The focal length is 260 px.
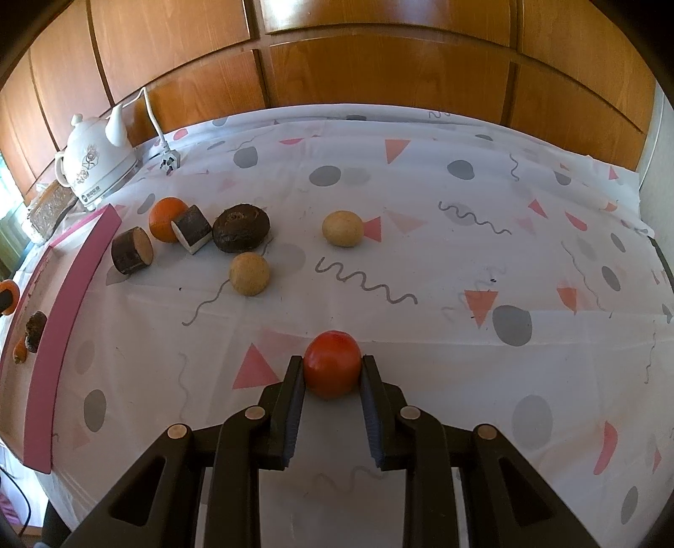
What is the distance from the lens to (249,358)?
13.1 cm

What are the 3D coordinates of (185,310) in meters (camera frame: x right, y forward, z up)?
(-0.096, 0.152, -0.010)

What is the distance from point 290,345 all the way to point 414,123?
1.115 ft

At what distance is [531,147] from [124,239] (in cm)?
50.6

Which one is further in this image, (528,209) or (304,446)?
(528,209)

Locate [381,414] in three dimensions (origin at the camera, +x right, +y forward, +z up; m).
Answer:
(0.017, 0.079, -0.040)

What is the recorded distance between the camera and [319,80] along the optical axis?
11.46 inches

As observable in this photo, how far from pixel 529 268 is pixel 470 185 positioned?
4.12 inches

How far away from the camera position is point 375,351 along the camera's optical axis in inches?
5.10

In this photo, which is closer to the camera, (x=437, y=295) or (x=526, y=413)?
(x=526, y=413)

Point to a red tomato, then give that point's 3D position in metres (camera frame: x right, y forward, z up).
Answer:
(333, 363), at (0.001, 0.107, -0.029)

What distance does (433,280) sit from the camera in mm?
153

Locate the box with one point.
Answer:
(72, 304)

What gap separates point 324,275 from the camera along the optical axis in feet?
0.532

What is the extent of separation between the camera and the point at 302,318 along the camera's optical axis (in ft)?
0.474

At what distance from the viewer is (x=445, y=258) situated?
0.163 meters

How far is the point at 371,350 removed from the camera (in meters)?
0.130

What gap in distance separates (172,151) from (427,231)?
1.186 feet

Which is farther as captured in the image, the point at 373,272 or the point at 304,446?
the point at 373,272
